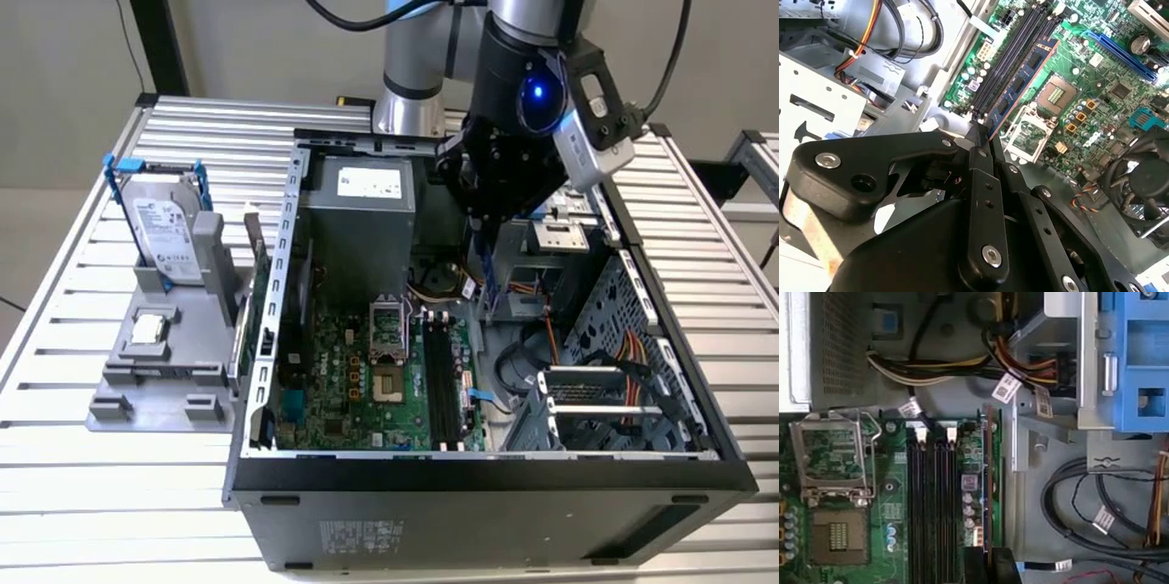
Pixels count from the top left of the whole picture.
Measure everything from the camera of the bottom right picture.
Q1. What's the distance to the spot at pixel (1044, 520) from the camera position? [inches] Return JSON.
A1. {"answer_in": 13.3}

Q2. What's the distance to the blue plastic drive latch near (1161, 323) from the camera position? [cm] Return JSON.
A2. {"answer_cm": 16.5}

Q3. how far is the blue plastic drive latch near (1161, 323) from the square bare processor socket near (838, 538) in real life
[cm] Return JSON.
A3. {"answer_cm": 25.5}

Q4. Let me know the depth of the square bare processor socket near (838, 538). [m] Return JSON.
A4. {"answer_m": 0.316}

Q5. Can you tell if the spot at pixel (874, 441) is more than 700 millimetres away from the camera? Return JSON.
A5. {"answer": false}

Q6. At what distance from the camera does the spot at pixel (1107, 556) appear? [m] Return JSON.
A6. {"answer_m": 0.333}

